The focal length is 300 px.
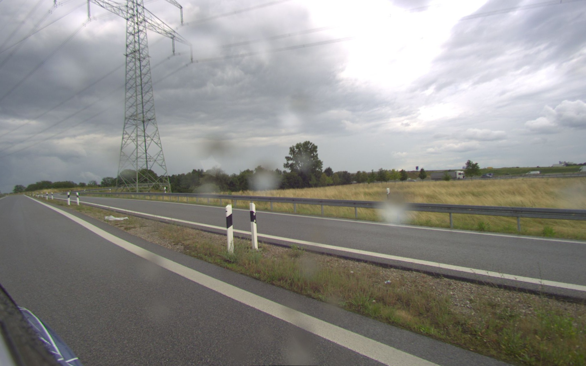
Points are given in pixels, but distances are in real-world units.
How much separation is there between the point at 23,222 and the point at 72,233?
19.5 feet

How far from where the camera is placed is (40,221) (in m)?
13.9

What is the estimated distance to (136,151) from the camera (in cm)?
7712

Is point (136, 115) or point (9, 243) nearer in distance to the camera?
point (9, 243)

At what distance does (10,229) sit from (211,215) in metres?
7.52

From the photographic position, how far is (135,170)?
76792 mm

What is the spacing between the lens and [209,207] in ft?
69.0

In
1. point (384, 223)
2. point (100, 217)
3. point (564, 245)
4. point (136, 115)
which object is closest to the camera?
point (564, 245)

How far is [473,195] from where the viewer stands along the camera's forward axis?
27.6 meters

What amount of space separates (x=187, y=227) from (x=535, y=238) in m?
10.3

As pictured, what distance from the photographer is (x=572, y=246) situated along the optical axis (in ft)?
23.1

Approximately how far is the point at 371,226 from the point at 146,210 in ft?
46.3

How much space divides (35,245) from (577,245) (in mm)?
13594

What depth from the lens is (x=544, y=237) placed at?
27.4ft

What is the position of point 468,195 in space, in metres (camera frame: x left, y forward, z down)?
(-15.98, 27.11, 1.15)

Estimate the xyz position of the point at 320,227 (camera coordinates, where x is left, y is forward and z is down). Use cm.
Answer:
(-110, 1044, 151)

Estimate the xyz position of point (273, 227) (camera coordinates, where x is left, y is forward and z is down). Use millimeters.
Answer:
(517, 10506, 1523)

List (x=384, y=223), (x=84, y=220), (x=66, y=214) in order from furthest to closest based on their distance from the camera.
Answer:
(x=66, y=214) → (x=84, y=220) → (x=384, y=223)

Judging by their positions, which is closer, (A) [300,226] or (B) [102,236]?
(B) [102,236]

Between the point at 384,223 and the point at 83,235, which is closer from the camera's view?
the point at 83,235

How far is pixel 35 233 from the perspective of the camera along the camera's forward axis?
9989 millimetres

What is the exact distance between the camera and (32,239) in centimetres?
882

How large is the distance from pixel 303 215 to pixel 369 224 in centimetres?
411
